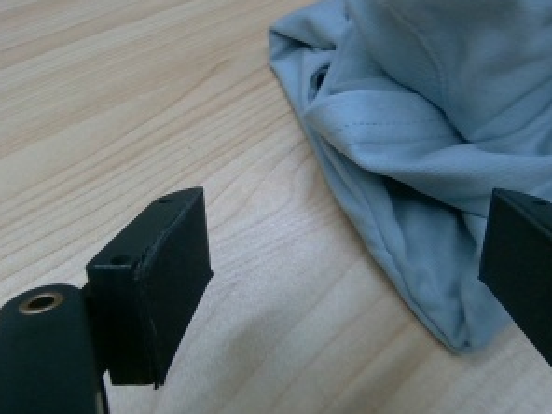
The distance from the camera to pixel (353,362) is 0.11 metres.
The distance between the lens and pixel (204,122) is 0.17 metres.
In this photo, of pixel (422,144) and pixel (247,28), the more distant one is pixel (247,28).
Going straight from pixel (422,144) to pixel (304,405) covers 0.08 metres.
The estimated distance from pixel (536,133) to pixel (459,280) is 0.05 metres.
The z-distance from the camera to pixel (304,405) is 0.11 metres.
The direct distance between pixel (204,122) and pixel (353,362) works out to 0.11 metres.
